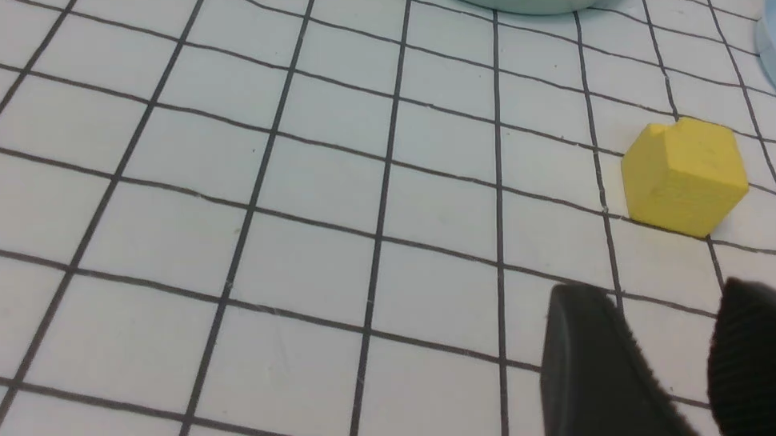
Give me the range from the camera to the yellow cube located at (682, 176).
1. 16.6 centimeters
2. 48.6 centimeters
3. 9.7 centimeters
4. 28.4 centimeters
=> 4.
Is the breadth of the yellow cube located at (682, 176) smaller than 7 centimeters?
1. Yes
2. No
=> 1.
